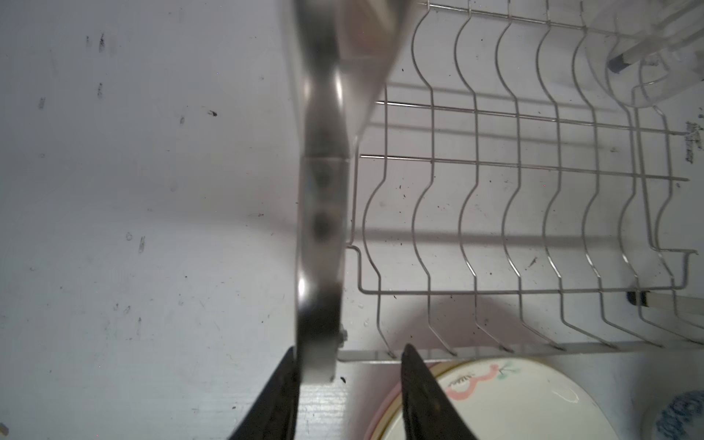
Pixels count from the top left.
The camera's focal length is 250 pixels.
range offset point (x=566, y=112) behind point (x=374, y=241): 3.2 centimetres.
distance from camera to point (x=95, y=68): 19.5 centimetres.
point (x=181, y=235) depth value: 19.3 centimetres.
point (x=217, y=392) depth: 18.7 centimetres.
